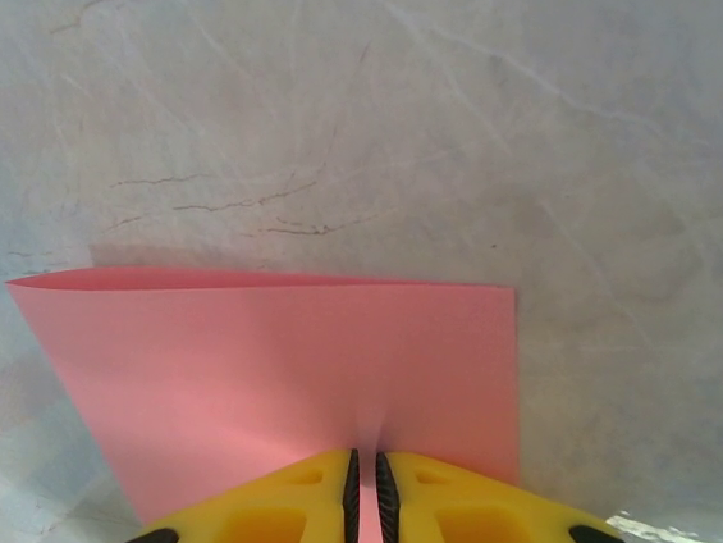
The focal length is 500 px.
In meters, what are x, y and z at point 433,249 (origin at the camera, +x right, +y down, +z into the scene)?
(0.010, -0.003, 0.069)

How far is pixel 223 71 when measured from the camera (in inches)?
2.78

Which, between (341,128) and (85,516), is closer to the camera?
(341,128)

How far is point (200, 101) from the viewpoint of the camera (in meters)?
0.074

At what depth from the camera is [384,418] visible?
0.086m

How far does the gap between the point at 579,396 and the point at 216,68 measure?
0.068m

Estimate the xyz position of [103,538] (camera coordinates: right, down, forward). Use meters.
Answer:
(-0.085, 0.087, 0.161)

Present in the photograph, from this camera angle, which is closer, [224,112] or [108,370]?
[224,112]

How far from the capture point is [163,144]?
3.18 inches

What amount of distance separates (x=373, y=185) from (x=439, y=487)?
0.146 feet

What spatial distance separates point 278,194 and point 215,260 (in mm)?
19

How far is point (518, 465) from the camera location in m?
0.078

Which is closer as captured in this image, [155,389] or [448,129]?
[448,129]

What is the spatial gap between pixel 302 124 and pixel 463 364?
0.041 m

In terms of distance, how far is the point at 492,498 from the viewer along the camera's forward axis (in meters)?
0.069

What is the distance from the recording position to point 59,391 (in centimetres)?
13.1

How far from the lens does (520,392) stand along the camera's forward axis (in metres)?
0.072

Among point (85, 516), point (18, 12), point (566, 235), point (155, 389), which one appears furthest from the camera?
point (85, 516)

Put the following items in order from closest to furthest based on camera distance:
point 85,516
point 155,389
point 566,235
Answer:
point 566,235 < point 155,389 < point 85,516

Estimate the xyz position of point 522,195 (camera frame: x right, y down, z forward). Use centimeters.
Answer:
(1.9, -0.9, 6.1)

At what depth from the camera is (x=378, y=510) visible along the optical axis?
9.8 cm

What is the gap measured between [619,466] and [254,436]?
0.221 feet
